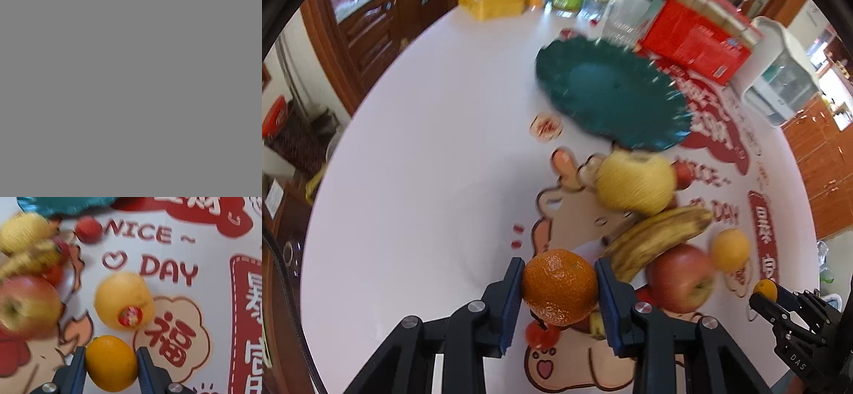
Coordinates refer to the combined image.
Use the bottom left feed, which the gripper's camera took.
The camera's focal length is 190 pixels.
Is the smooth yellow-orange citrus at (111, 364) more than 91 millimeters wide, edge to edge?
No

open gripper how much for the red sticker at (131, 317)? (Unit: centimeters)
About 1.9 centimeters

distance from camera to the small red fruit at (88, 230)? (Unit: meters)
About 0.216 meters

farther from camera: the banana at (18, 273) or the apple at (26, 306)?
The banana

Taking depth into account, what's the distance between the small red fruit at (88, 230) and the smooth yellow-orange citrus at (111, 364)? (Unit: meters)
About 0.169 meters

